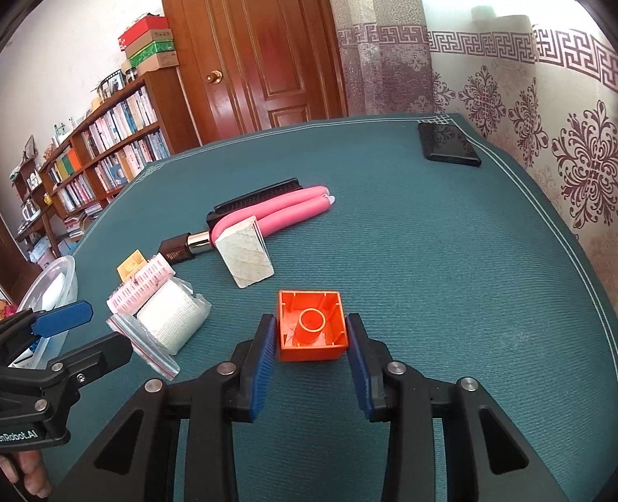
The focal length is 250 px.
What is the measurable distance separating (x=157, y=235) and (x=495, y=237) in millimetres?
360

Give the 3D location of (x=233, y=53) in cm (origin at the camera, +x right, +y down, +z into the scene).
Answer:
(-34.0, -90.8, 82.6)

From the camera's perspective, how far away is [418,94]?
0.422 m

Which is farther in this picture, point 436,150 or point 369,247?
point 436,150

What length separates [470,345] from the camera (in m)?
0.114

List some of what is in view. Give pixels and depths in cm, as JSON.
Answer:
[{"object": "black phone", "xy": [449, 147], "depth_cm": 27.9}, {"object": "orange toy brick", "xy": [312, 343], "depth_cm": 11.1}]

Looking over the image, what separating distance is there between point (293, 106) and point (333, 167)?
0.915 m

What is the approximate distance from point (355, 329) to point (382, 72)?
0.517 metres

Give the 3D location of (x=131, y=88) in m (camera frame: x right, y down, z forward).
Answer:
(-0.835, -0.778, 0.752)

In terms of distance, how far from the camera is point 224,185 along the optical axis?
0.320 metres

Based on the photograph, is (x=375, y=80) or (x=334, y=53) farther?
(x=334, y=53)

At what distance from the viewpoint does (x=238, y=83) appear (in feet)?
3.066

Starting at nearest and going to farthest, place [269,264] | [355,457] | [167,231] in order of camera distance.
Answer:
[355,457] → [269,264] → [167,231]

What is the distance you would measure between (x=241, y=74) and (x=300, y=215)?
1.089 meters

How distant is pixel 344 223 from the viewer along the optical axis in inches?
8.36

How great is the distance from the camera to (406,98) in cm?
43.5

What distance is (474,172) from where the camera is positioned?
9.45 inches

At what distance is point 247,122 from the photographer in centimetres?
107.3
